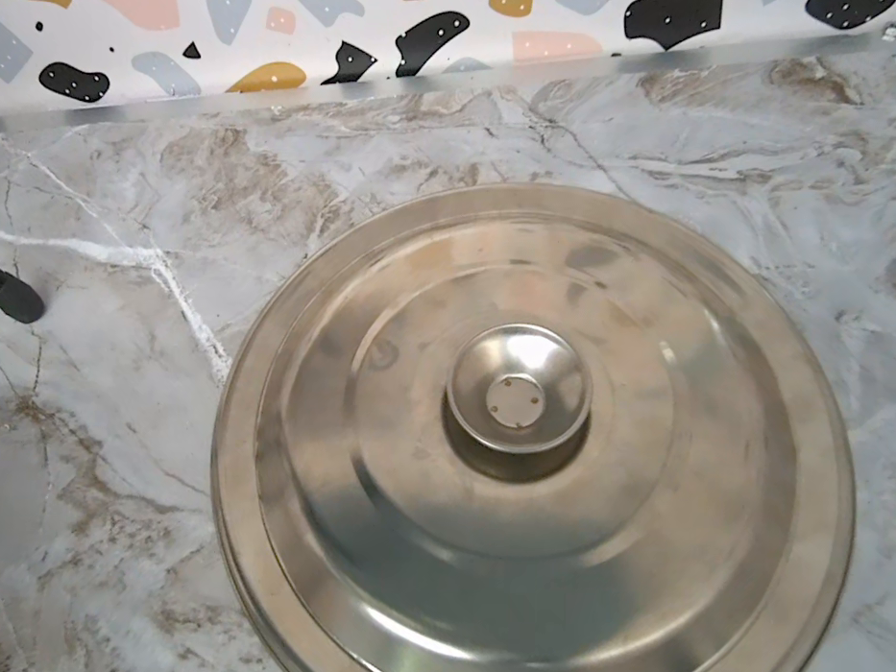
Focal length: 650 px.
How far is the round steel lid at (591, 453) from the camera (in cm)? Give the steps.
True size ~ 25.4 cm
Edges: (259, 630), (802, 342)
Apparent size = sqrt((802 - 259)**2 + (630 - 342)**2) = 615 px
Depth = focal length * true size / apparent size = 650 * 25.4 / 615 = 26.8 cm
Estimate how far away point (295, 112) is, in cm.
40.3
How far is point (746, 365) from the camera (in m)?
0.273
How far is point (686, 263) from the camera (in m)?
0.303
